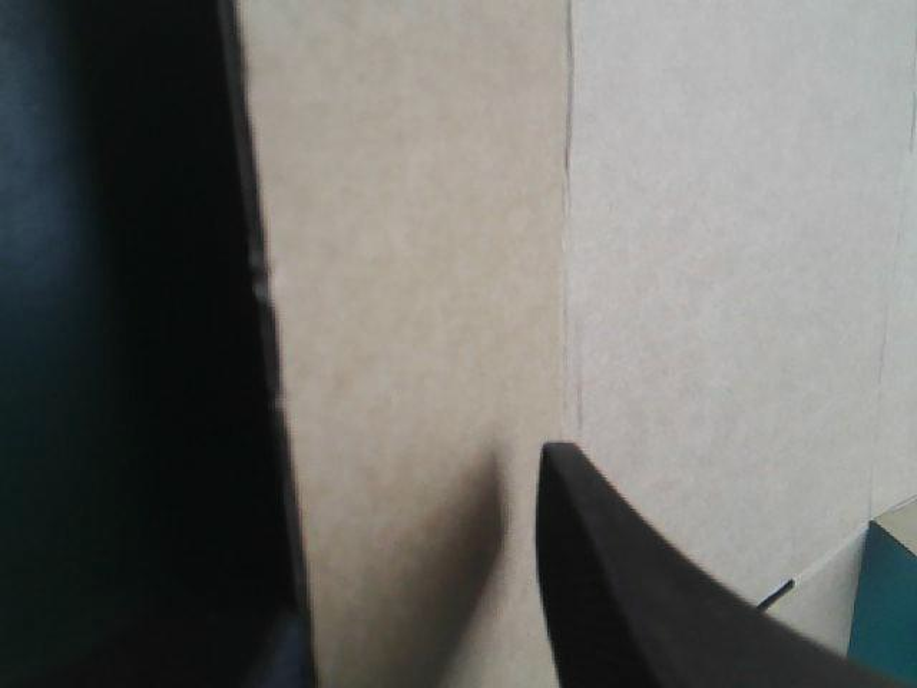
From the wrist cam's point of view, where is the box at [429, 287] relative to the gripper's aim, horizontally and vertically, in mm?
5 mm left, 42 mm up
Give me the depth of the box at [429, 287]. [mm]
92 mm
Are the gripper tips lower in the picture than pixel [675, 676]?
no
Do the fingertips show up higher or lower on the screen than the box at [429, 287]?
lower
